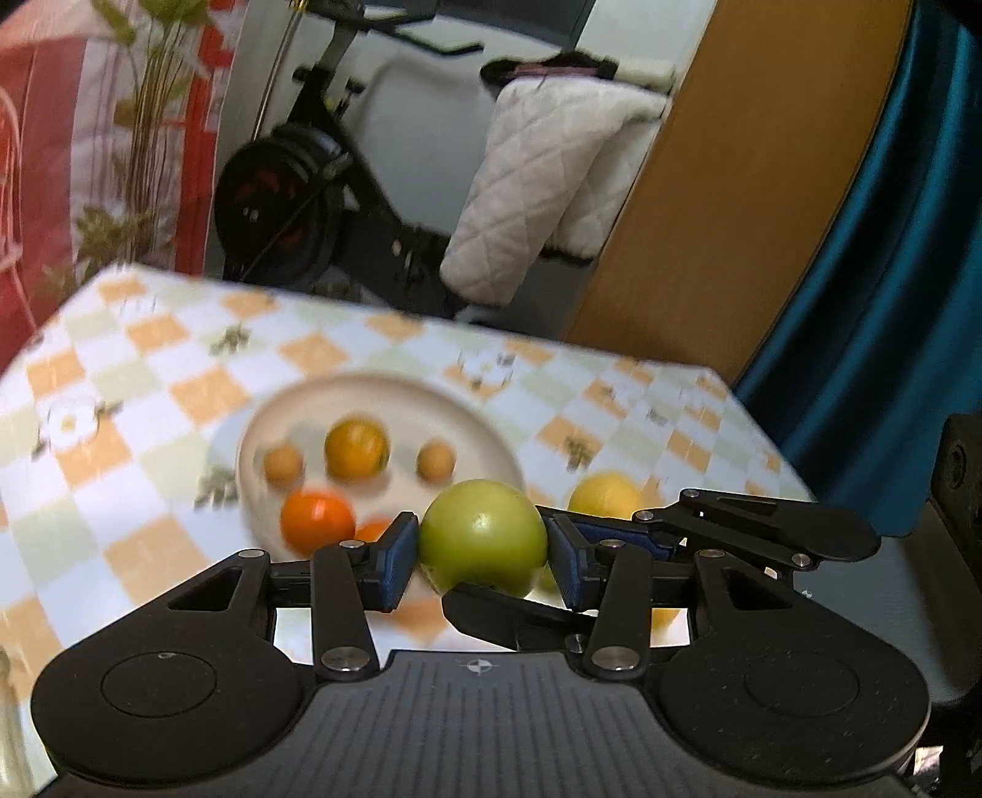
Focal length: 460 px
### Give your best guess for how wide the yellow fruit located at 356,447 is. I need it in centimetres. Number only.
4.2

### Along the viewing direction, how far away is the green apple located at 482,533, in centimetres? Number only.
13.2

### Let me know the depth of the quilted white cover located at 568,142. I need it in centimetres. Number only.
69.2

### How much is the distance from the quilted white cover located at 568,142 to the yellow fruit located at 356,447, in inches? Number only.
27.1

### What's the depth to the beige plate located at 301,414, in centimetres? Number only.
31.8

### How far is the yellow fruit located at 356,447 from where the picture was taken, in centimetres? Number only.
27.5

